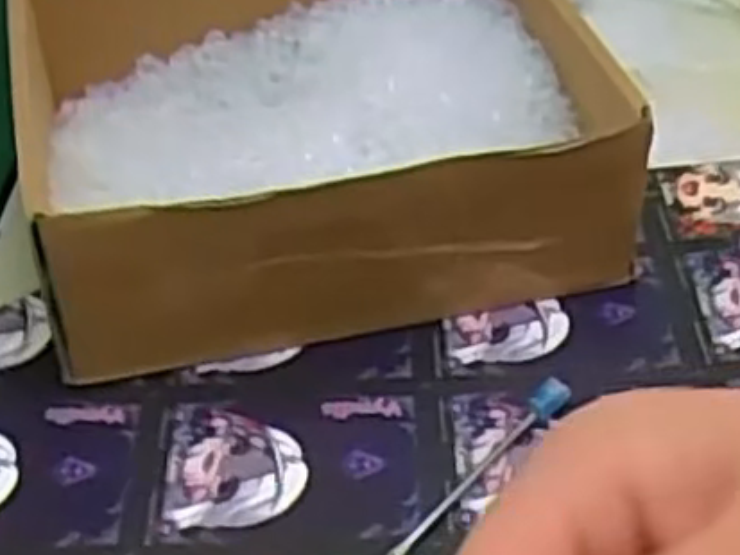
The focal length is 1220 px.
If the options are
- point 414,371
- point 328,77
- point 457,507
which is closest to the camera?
point 457,507

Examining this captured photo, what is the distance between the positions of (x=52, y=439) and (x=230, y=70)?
18.5 centimetres

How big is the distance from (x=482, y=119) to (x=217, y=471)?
0.160 meters

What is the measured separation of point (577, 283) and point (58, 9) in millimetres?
234

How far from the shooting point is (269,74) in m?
0.506

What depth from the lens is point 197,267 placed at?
15.33 inches

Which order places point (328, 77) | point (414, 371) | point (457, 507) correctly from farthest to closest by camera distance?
point (328, 77) → point (414, 371) → point (457, 507)

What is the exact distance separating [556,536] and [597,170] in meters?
0.225

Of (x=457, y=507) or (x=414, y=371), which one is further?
(x=414, y=371)

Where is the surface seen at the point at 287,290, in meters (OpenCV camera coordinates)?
(-0.028, 0.005, 0.406)

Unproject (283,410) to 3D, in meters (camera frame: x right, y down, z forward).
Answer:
(-0.029, 0.044, 0.402)

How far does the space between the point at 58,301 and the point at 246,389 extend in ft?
0.228

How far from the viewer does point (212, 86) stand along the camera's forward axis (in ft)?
1.650

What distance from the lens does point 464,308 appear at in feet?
1.424

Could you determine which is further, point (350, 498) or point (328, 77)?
point (328, 77)

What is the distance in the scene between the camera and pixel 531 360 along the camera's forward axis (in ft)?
1.371

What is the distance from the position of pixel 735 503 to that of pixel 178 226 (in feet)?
0.728

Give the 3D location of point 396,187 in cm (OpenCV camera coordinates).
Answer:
(0.8, -2.9, 38.8)

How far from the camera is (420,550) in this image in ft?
1.178

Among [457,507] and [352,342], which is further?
[352,342]

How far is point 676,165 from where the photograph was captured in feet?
1.628

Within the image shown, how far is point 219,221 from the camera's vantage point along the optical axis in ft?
1.241

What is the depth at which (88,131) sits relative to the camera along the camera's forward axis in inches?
18.50
